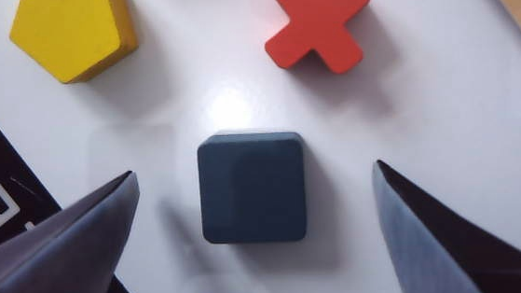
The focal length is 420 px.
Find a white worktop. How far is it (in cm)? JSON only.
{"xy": [459, 114], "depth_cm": 13.6}
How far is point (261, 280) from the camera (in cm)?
14.7
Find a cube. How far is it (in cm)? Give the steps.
Pixel: (252, 186)
Endpoints: (250, 132), (254, 242)
Apparent span = √((254 - 250)² + (242 - 132)²) = 110 px
Actual span ≈ 3.4 cm
Depth = focal length · actual span / apparent span = 420 · 3.4 / 110 = 13.0 cm
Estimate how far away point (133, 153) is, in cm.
14.5
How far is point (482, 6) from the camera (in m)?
0.13
